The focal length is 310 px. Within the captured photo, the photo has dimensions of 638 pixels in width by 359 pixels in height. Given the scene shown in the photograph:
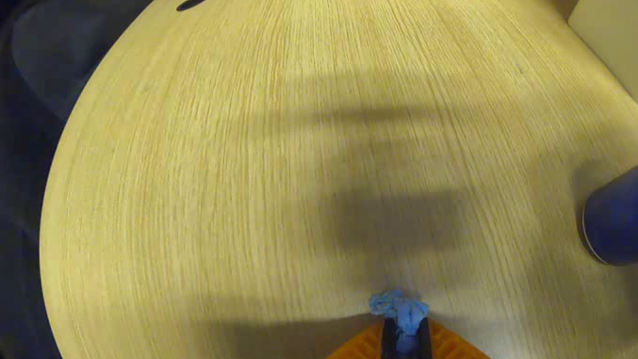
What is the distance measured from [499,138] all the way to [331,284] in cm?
14.2

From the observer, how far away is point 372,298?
142 millimetres

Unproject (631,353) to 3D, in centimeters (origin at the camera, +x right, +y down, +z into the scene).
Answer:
(19.9, 13.7, 8.3)

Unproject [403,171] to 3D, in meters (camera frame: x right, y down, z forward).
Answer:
(0.048, -0.006, 0.166)

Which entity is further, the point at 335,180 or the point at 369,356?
the point at 335,180

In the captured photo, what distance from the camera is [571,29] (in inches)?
7.59

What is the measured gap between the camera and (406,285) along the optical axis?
142 mm

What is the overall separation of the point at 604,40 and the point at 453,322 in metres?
0.301

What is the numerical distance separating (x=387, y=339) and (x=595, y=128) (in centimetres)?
21.8

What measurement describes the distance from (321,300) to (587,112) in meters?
0.241

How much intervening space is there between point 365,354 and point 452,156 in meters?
0.131

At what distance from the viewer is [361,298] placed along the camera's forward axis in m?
0.144

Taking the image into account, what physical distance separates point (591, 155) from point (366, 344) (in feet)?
0.651

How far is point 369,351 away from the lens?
0.302 feet

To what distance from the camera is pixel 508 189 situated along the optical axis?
149 mm

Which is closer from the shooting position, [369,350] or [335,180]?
[369,350]

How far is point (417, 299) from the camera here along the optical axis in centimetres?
13.7

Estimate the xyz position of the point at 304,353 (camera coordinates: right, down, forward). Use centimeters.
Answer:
(-1.4, 10.5, 13.9)

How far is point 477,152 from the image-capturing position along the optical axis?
16.2 centimetres

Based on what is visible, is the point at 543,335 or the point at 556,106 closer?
the point at 543,335

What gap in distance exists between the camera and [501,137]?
6.39 inches
